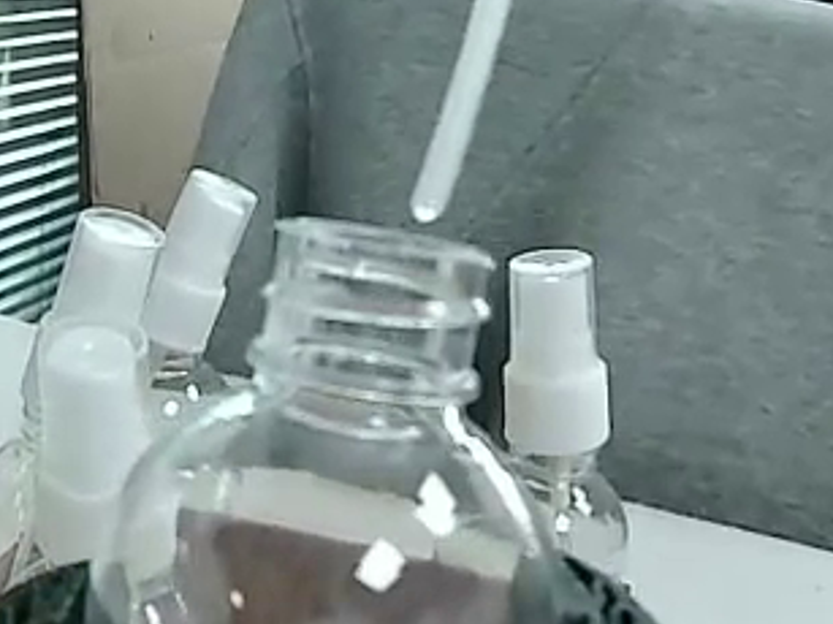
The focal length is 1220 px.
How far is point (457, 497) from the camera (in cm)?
11.4
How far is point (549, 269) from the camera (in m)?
0.259
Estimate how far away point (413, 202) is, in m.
0.516
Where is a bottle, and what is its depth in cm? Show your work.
Position in the image: (554, 378)
Edge pixels: (506, 424), (609, 411)
Apparent size = √((609 − 506)² + (424 − 411)²) = 104 px
Physical size ≈ 2.3 cm
Distance from the camera = focal length × physical size / apparent size = 1220 × 2.3 / 104 = 27.0 cm
